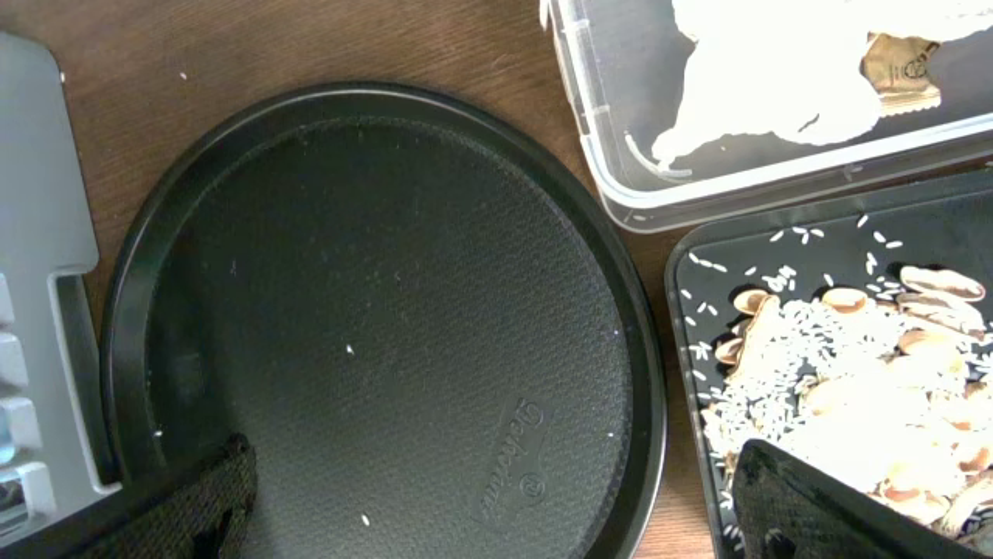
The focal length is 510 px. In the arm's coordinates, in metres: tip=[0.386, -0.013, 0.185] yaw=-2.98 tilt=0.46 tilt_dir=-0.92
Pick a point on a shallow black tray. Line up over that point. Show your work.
Shallow black tray: pixel (933, 215)
Where the gripper would land: (571, 334)
Offset right in the image ≈ 0.169 m
Offset up in the image ≈ 0.063 m
Image right, in the arm's axes = (cos(yaw), sin(yaw)) = (cos(-2.98), sin(-2.98)) = (-0.987, -0.161)
Image up, in the arm's axes = (-sin(yaw), cos(yaw)) = (0.161, -0.987)
Move = offset right · image right + offset up · image up = 0.169 · (-0.987, -0.161) + 0.063 · (0.161, -0.987) = (-0.157, -0.089) m
Target = tip + move = (0.386, -0.013) + (-0.157, -0.089) = (0.229, -0.102) m
Distance to move = √((-0.157)² + (-0.089)²) = 0.180 m
Lined up before moving (within 0.02 m)? 0.180 ≥ 0.02, so no
